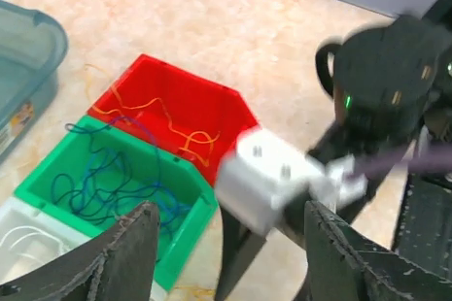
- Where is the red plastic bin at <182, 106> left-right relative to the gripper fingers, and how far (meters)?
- Left: 0.065 meters.
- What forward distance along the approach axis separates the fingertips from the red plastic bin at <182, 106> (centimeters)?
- 33.7 centimeters.
